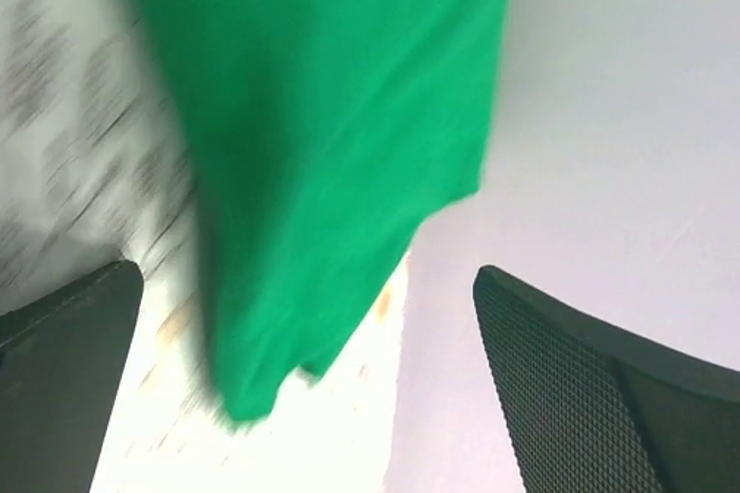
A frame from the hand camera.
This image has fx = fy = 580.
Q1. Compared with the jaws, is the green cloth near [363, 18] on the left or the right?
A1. right

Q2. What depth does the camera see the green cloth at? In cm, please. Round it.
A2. 16 centimetres

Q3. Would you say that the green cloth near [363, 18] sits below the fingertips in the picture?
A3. no

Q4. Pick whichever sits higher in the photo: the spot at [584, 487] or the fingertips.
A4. the fingertips

